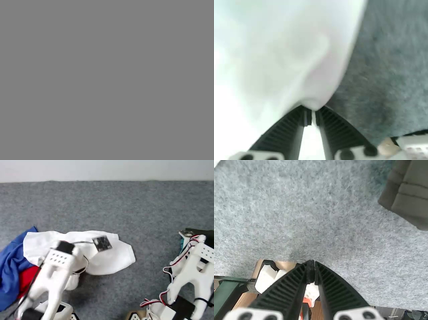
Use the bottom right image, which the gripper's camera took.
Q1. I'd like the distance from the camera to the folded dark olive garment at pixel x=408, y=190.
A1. 9.9 cm

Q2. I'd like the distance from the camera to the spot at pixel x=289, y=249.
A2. 21.1 cm

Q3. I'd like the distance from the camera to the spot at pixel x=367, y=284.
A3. 23.2 cm

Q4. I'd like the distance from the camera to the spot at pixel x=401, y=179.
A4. 10.4 cm

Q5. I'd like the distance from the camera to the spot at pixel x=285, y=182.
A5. 15.7 cm

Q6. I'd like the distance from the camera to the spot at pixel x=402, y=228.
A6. 17.0 cm

